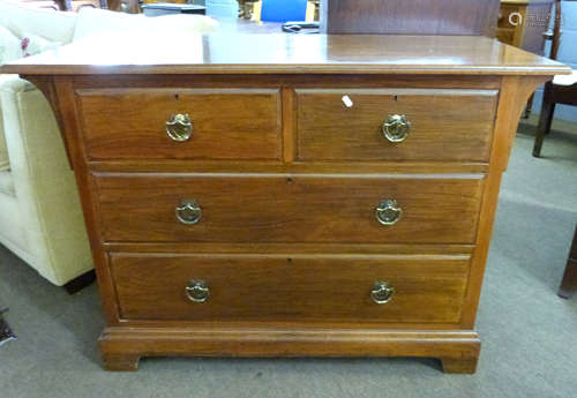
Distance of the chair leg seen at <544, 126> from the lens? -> 389.1 cm
